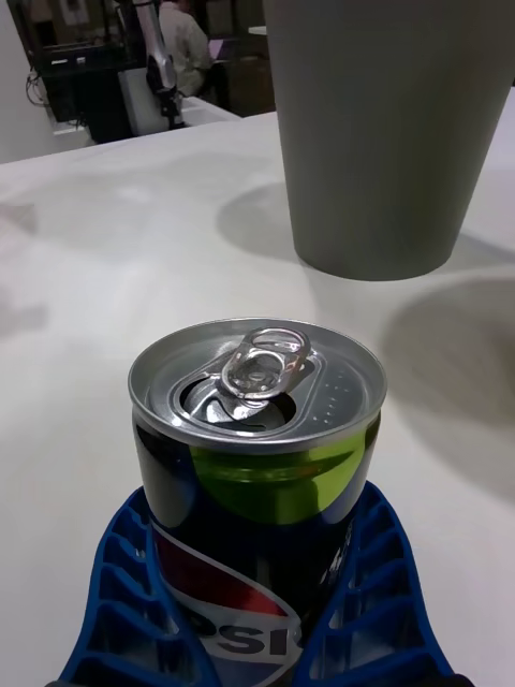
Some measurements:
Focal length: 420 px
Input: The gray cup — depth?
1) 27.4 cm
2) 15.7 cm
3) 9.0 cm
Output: 1)
